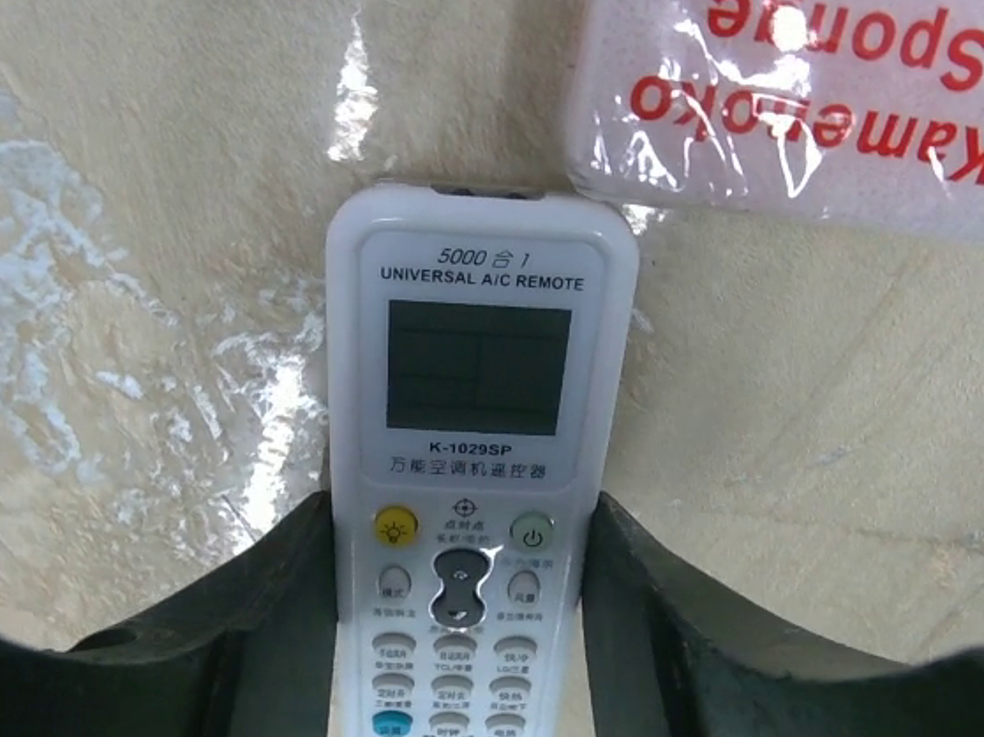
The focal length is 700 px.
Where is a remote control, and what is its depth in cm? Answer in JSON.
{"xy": [482, 304], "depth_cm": 10.9}
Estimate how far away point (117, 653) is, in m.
0.066
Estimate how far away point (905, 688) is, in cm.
3.8
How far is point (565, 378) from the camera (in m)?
0.115
